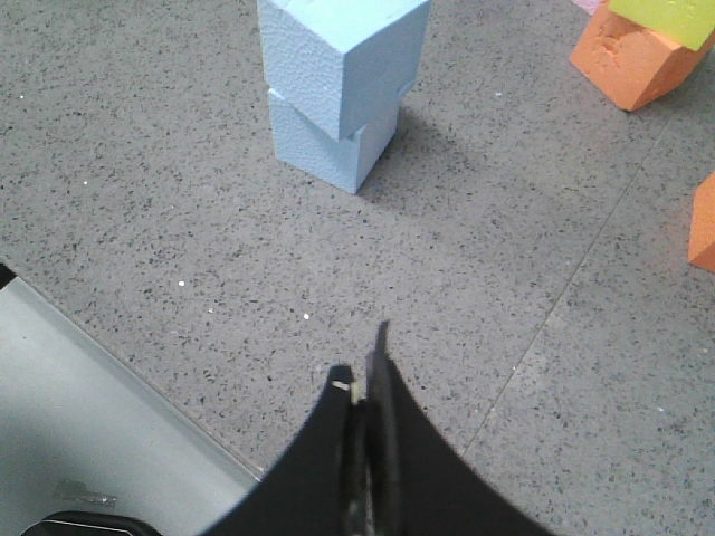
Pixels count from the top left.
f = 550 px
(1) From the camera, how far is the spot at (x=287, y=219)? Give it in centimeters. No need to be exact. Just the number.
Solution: 34
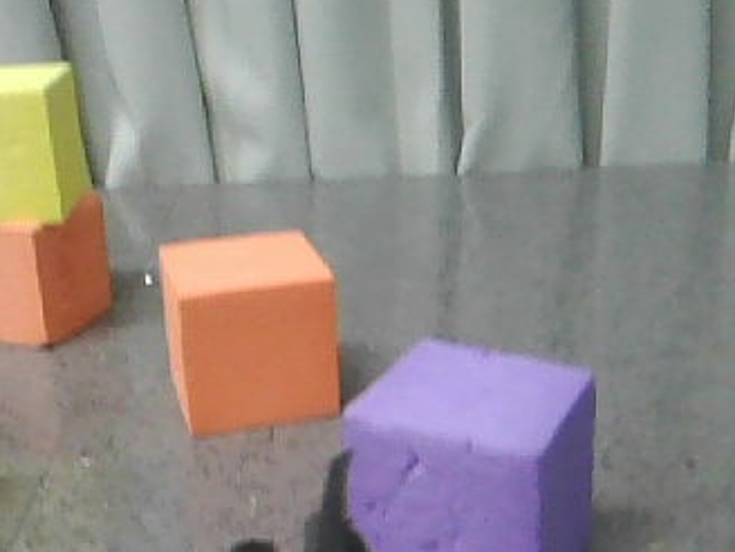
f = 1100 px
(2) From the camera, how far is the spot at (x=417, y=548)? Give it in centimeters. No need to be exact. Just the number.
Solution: 32
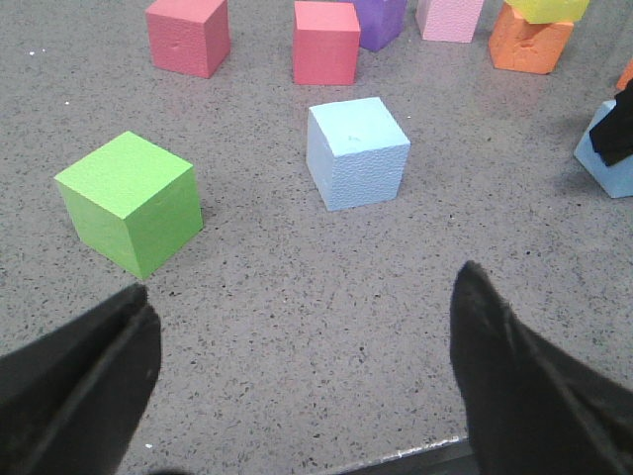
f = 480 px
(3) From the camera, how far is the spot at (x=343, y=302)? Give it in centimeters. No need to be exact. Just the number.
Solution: 33
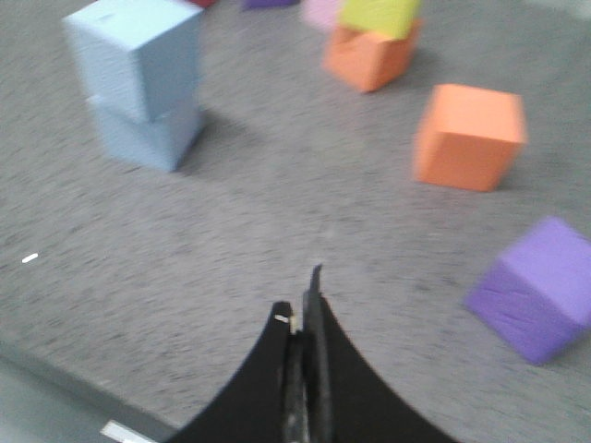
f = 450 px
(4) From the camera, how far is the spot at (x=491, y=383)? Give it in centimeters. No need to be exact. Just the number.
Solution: 29
